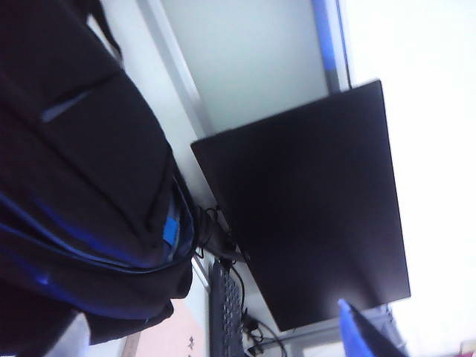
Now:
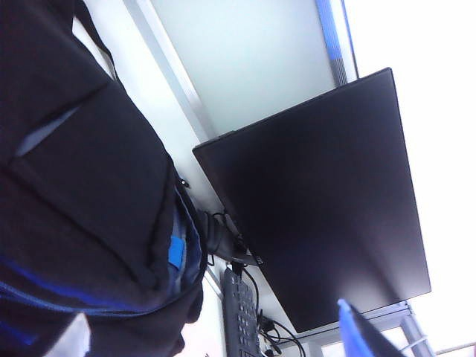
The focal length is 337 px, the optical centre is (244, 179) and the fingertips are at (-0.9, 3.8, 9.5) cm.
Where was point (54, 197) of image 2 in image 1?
[72, 157]
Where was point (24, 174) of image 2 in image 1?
[48, 135]
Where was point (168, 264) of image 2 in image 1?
[162, 239]
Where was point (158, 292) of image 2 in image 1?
[155, 249]
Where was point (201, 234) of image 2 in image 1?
[195, 217]
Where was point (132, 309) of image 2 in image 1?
[132, 260]
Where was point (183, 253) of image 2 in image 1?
[176, 233]
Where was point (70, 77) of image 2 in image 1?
[85, 62]
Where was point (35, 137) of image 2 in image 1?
[54, 110]
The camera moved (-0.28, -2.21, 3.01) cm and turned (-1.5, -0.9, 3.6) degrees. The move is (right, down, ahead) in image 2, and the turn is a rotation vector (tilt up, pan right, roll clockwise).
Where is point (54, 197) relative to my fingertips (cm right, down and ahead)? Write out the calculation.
Same point in image 1: (72, 157)
Lens distortion: small
Without the rotation = (72, 157) rotated by (1.5, 0.9, -3.6) degrees = (77, 159)
Shift in y = 159 - 197 = -38 px
Pixels from centre = 159 - 179 = -20 px
Depth = (focal length * move down - pixels from centre * move ahead) / shift = (337 * (-2.21) - (-20) * 3.01) / (-38) = (-744.77 - (-60.2)) / (-38) = -684.57 / (-38) = 18.0 cm
Right of the camera = (x - centre x) * depth / focal length = (54 - 244) * 18.0 / 337 = -10.1 cm
Down from the camera = (y - centre y) * depth / focal length = (197 - 179) * 18.0 / 337 = 1.0 cm
Offset = (right, down, depth) - fingertips = (-10.1, 1.0, 18.0) - (-0.9, 3.8, 9.5) = (-9.2, -2.8, 8.5) cm
Between the fingers? no
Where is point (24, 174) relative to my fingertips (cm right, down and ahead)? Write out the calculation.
Same point in image 1: (48, 135)
Lens distortion: small
Without the rotation = (48, 135) rotated by (1.5, 0.9, -3.6) degrees = (52, 139)
Shift in y = 139 - 174 = -35 px
Pixels from centre = 139 - 179 = -40 px
Depth = (focal length * move down - pixels from centre * move ahead) / shift = (337 * (-2.21) - (-40) * 3.01) / (-35) = (-744.77 - (-120.4)) / (-35) = -624.37 / (-35) = 17.8 cm
Right of the camera = (x - centre x) * depth / focal length = (24 - 244) * 17.8 / 337 = -11.6 cm
Down from the camera = (y - centre y) * depth / focal length = (174 - 179) * 17.8 / 337 = -0.3 cm
Offset = (right, down, depth) - fingertips = (-11.6, -0.3, 17.8) - (-0.9, 3.8, 9.5) = (-10.7, -4.1, 8.3) cm
Between the fingers? no
